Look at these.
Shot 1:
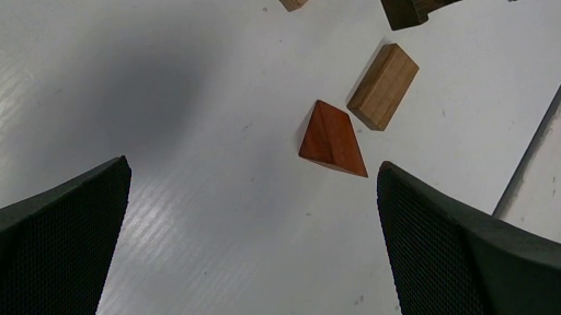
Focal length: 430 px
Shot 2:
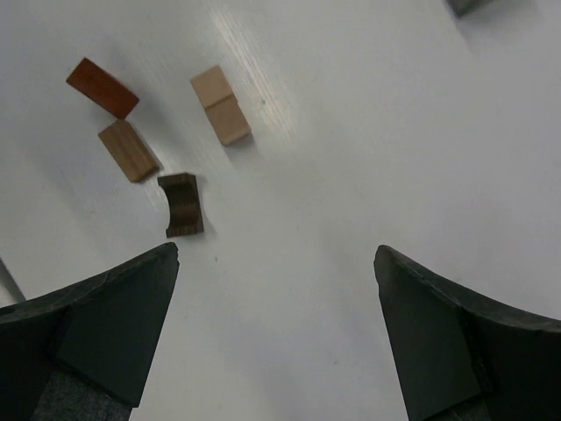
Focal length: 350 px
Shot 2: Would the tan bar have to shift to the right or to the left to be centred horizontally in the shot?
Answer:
right
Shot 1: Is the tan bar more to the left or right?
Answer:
right
